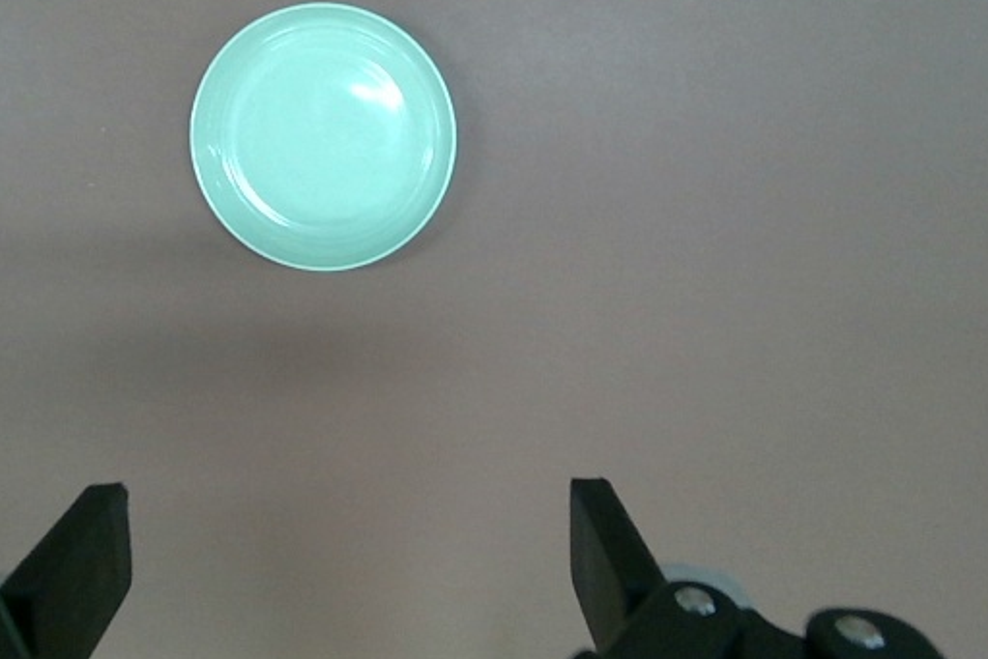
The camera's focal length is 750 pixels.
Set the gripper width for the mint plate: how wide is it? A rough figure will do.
20 centimetres
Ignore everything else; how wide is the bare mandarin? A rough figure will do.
not in this picture
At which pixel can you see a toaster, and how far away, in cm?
not in the image
